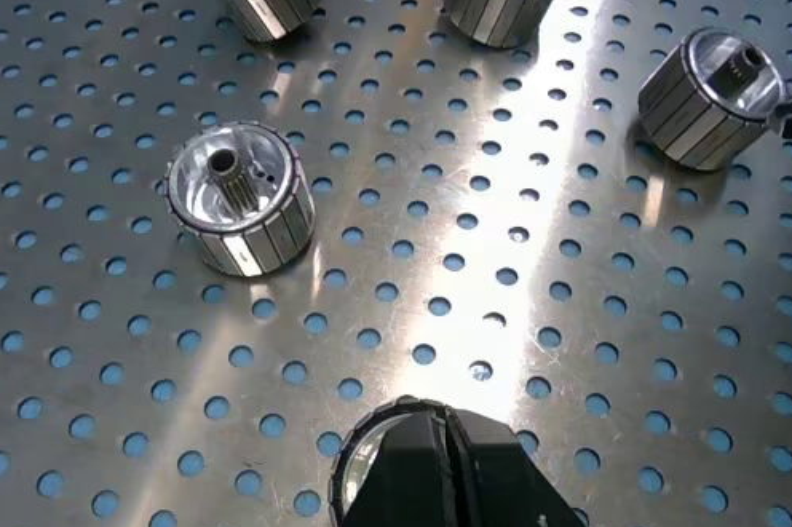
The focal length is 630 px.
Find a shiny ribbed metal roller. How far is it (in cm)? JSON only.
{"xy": [712, 93], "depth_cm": 18.2}
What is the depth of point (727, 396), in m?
0.167
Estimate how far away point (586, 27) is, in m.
0.228
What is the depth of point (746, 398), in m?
0.167
